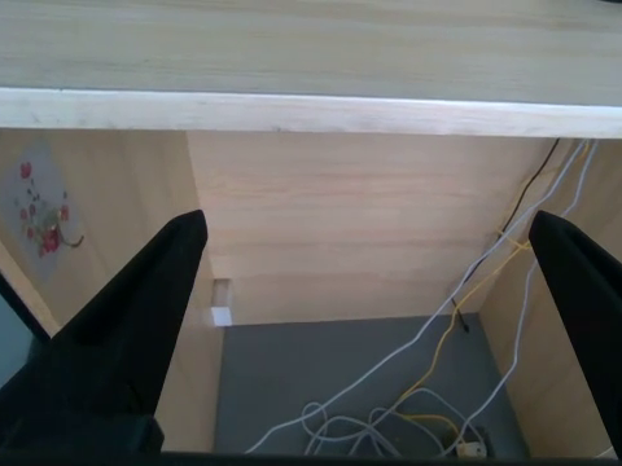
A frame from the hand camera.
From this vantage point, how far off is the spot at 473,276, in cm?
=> 106.2 centimetres
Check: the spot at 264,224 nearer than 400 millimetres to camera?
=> nope
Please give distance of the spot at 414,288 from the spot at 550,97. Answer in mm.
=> 911 millimetres
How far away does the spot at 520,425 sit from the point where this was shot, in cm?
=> 101.1 centimetres
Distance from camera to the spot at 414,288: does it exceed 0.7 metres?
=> yep
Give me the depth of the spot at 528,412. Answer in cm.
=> 98.1 centimetres
